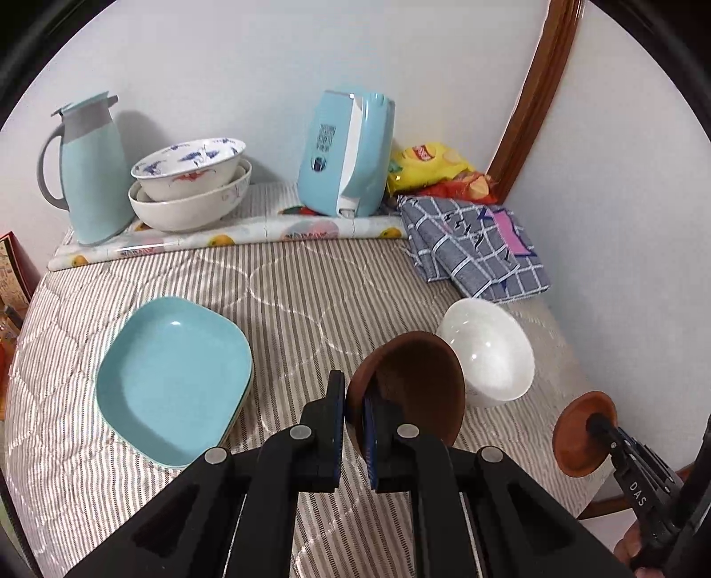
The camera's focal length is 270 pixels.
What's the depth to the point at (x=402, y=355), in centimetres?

13.0 cm

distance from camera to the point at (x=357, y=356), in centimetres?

28.4 cm

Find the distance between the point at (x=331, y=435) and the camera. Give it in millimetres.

77 mm

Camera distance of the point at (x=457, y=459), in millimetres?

68 mm

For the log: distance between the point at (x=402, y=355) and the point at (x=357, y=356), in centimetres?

15.7 cm

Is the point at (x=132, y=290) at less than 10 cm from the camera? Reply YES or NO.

NO

